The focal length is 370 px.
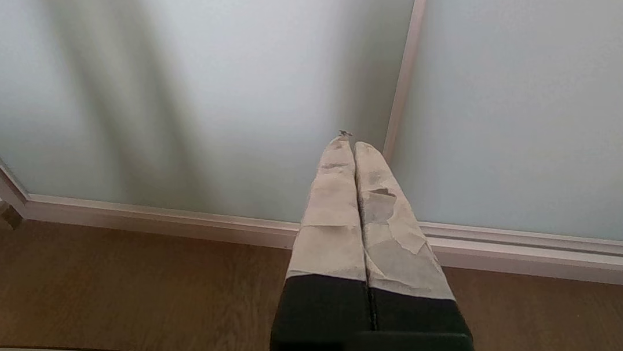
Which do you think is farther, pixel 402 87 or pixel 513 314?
pixel 513 314

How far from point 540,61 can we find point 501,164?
0.617ft

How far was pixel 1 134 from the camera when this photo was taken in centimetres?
73.1

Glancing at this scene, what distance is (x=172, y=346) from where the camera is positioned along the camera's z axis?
738mm

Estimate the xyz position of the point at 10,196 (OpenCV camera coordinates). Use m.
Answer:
(-0.681, 0.048, 0.851)

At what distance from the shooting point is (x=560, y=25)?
1.440ft

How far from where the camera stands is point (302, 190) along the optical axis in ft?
2.405

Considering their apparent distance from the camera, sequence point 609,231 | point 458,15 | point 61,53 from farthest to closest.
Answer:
1. point 609,231
2. point 61,53
3. point 458,15

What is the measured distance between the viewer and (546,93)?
50.7cm

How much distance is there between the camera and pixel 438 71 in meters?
0.503

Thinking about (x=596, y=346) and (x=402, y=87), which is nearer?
(x=402, y=87)

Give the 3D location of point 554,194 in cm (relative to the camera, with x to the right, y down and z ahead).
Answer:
(42.4, 3.3, 64.8)

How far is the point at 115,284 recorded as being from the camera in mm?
817

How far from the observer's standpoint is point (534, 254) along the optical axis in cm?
76.6

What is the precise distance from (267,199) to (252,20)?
0.381 metres

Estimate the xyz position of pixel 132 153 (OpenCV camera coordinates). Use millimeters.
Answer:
(-344, -42, 723)

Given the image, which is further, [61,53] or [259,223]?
[259,223]

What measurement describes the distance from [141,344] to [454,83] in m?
0.736

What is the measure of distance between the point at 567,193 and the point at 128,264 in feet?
2.940

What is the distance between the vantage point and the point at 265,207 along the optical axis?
0.799m

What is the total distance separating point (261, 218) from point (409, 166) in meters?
0.357

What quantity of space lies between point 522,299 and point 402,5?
687 millimetres

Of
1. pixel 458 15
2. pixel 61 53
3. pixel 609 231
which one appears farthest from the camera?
pixel 609 231
